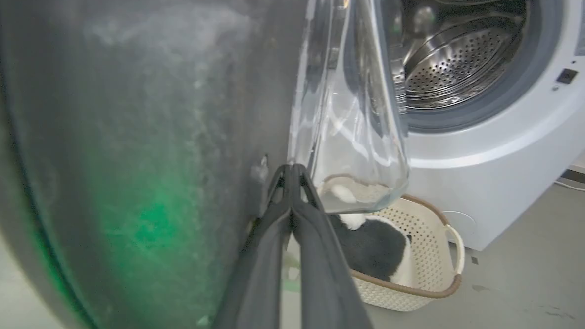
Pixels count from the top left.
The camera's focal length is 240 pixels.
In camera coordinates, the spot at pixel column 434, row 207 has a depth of 560mm.
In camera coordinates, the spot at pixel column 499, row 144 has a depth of 452mm.
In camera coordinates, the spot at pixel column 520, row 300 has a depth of 553mm.
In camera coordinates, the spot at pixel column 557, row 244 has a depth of 675mm.
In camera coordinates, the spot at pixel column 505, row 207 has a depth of 511mm.
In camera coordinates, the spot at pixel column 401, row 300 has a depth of 450mm.
